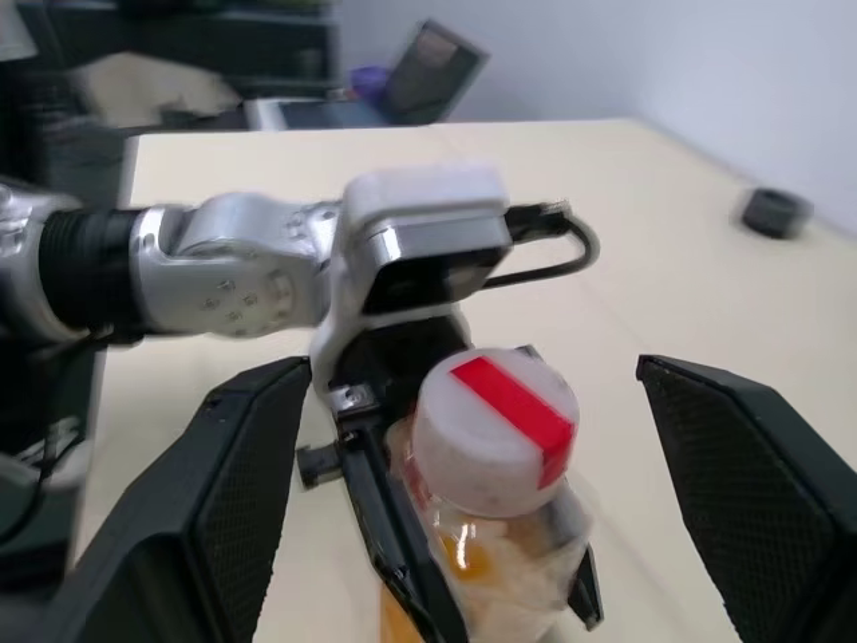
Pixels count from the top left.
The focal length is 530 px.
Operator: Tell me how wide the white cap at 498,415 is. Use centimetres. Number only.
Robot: 3.8
